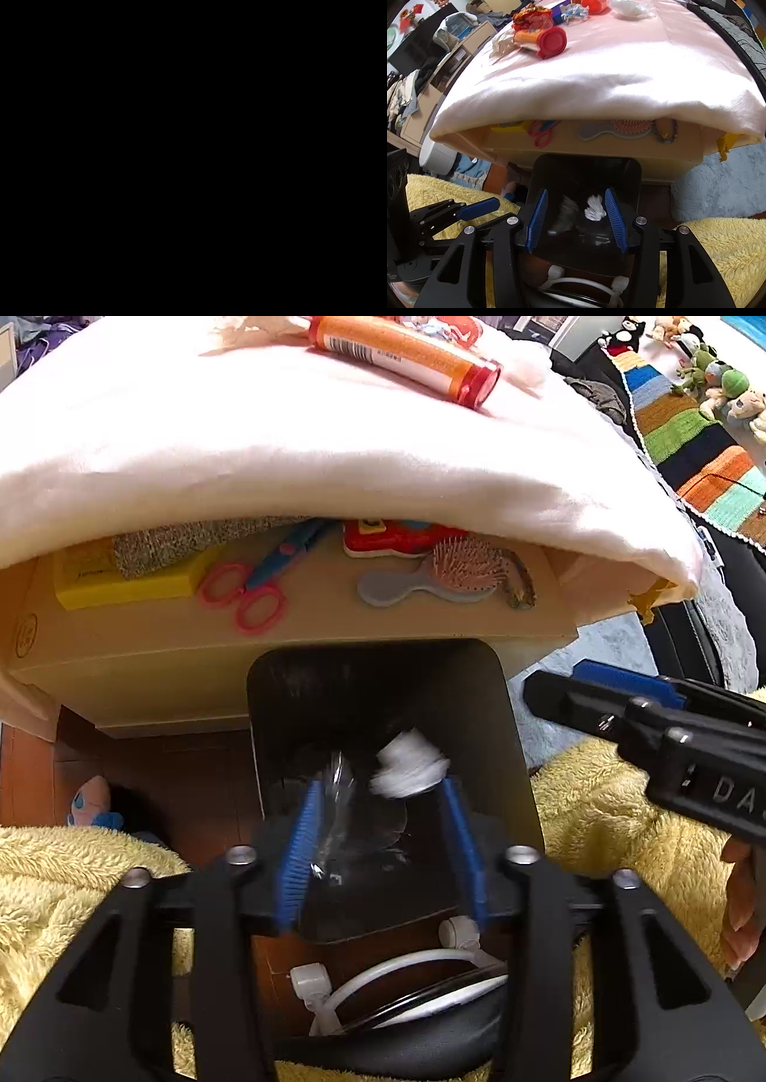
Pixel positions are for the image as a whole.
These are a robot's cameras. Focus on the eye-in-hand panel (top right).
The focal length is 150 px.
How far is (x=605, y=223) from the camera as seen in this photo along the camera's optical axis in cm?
38.8

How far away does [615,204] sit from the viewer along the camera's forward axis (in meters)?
0.095

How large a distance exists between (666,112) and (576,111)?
6.7cm

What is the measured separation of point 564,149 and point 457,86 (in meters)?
0.277

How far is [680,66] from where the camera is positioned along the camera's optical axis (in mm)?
77

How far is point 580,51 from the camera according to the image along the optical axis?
113 mm

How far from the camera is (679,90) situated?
0.076 metres

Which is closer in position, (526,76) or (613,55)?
(613,55)

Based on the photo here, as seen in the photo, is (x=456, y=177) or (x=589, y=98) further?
(x=456, y=177)

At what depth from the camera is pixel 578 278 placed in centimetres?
30.3

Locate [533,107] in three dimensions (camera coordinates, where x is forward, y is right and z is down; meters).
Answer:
(0.126, -0.038, -0.041)

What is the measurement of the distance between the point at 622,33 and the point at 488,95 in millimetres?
161

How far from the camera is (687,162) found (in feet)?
0.680

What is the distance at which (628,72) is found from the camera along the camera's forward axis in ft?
0.299

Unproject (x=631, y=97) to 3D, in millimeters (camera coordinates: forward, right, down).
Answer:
(91, 37, -38)

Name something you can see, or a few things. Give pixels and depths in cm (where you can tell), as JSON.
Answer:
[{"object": "pink-covered bench", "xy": [599, 67], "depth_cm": 9.9}, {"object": "crumpled white paper ball", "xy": [594, 208]}, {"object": "white wad", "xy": [626, 3]}, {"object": "red cap", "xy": [541, 40], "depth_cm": 11.1}, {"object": "yellow rug", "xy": [722, 241]}]

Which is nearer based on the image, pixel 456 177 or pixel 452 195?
pixel 452 195

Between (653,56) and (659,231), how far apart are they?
120mm
